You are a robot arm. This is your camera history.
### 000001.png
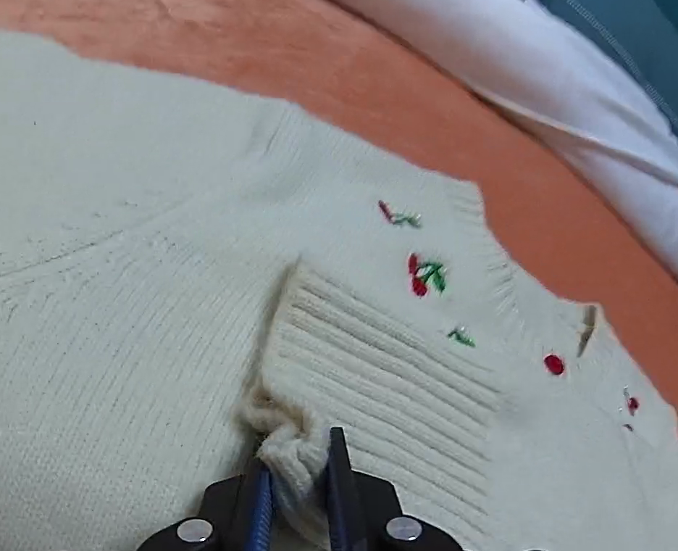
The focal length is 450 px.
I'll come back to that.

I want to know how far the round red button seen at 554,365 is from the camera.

It's about 225 mm away.

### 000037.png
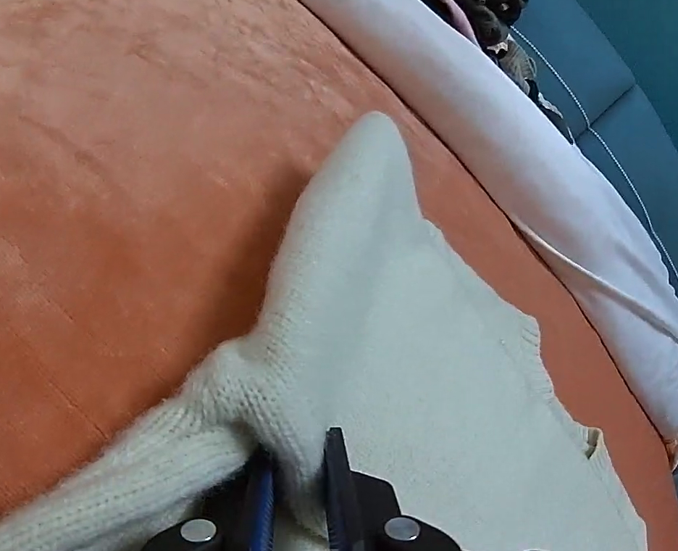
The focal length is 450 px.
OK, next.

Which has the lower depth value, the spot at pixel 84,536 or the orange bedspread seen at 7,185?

The spot at pixel 84,536 is closest.

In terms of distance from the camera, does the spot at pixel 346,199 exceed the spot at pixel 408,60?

no

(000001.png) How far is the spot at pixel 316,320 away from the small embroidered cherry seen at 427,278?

Estimated: 74 mm.

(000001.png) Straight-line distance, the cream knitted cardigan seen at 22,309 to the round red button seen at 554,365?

They're about 244 mm apart.

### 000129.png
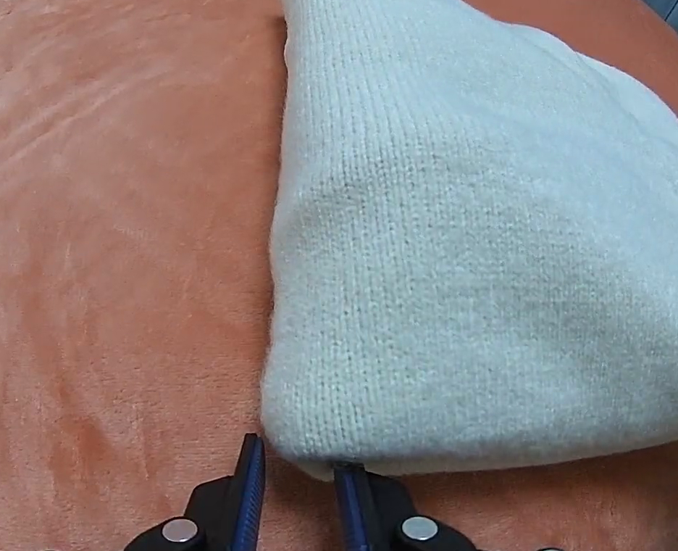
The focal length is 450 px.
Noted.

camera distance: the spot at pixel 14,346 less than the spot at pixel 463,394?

no

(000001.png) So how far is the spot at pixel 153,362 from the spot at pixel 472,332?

I'd say 138 mm.

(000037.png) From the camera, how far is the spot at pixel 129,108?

155 mm or so.

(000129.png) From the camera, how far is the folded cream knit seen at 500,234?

It's roughly 116 mm from the lens.

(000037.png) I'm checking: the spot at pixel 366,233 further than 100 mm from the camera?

yes

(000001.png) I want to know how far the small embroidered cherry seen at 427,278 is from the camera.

194 mm from the camera.

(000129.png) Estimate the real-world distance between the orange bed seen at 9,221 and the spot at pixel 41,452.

101 mm

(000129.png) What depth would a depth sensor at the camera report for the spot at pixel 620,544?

Roughly 140 mm.

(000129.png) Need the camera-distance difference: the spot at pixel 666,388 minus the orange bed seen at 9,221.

-43 mm.

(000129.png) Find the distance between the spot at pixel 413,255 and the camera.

Estimated at 116 mm.

